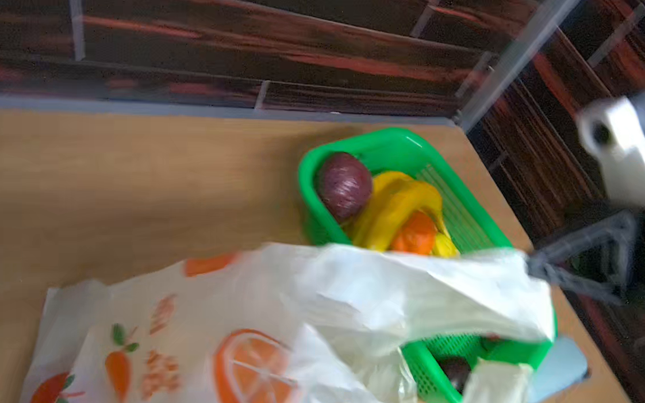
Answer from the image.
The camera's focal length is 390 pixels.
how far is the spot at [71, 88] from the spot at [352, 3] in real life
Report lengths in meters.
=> Around 0.369 m
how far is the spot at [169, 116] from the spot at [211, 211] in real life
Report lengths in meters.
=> Around 0.152 m
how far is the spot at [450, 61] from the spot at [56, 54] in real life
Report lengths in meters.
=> Around 0.604 m
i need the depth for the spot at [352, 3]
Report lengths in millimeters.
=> Around 573 mm
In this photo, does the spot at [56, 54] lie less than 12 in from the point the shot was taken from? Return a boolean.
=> False
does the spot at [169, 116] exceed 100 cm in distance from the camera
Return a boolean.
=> False
